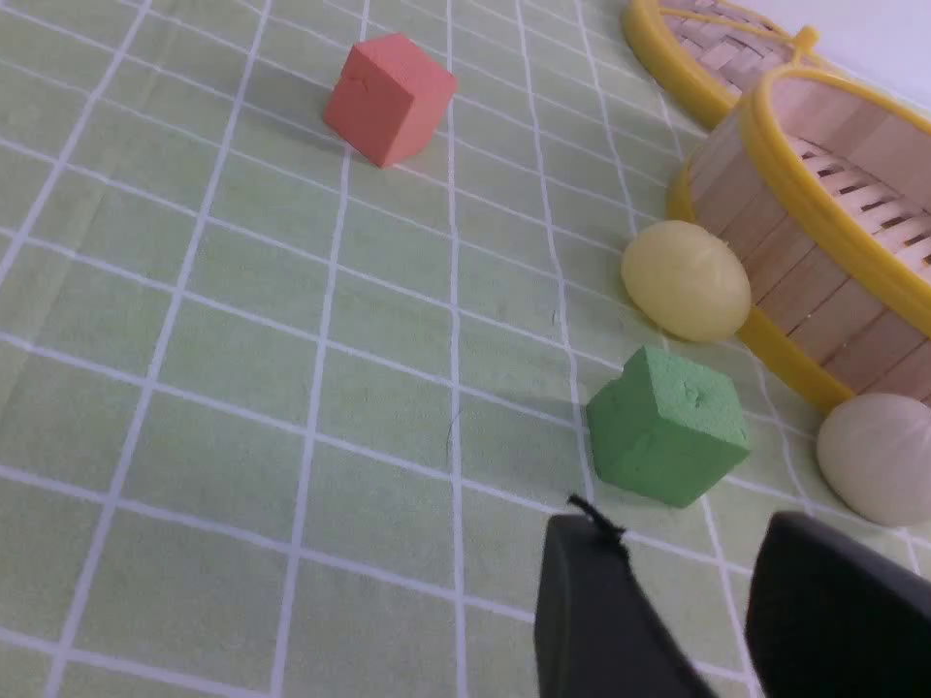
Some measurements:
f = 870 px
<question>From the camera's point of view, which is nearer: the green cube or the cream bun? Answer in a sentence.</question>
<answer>Comparing the green cube and the cream bun, the smaller distance from the camera belongs to the green cube.</answer>
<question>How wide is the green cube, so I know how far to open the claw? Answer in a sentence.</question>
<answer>The real-world width of the green cube is close to 5.2 centimetres.</answer>
